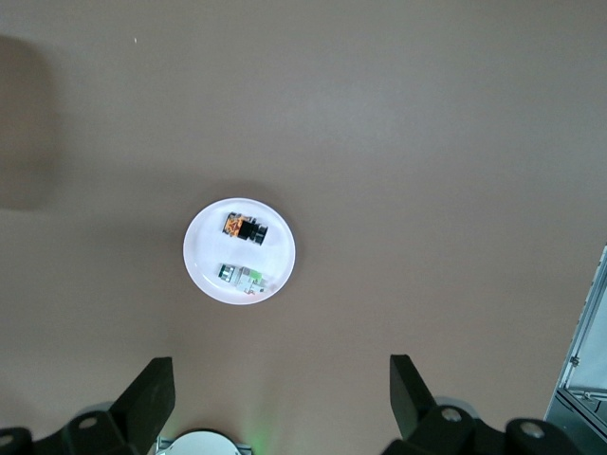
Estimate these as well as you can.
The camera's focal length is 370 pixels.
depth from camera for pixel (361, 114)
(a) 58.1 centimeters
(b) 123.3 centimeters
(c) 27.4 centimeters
a
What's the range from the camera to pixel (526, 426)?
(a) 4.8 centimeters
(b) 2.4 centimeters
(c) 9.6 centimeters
c
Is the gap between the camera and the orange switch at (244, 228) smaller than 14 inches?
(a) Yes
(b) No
b
